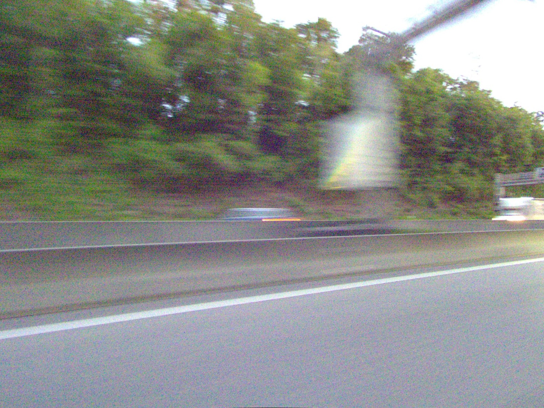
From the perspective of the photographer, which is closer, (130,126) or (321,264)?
(321,264)

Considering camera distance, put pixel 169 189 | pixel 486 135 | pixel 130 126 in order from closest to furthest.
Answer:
pixel 169 189 → pixel 130 126 → pixel 486 135

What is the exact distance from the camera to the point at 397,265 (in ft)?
26.6

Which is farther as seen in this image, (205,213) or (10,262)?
(205,213)

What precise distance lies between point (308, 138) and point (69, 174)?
28722 millimetres

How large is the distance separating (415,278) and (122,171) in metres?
31.6

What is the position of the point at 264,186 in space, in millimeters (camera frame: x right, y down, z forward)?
(-857, -2009, 39294)

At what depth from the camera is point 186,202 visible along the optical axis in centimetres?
3112

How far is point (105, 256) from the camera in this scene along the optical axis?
5.03 meters

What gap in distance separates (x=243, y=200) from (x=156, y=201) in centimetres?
897

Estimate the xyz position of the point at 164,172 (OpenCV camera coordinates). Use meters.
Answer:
(-9.74, -2.75, 30.24)

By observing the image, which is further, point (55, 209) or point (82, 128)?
point (82, 128)

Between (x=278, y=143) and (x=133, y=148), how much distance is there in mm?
20752

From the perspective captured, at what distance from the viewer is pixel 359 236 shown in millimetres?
7737

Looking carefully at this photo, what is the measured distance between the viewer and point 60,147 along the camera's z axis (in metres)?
30.3

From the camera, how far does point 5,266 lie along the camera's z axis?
174 inches

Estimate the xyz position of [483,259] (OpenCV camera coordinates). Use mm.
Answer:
(6217, 1575, 9802)

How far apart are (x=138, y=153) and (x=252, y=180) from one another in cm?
1279

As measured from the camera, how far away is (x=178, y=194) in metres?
32.6

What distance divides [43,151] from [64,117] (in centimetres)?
459

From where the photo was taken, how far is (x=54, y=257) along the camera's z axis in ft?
15.5

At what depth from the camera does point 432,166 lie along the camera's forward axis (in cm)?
5636

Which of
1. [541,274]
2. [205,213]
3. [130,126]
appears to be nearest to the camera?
[541,274]
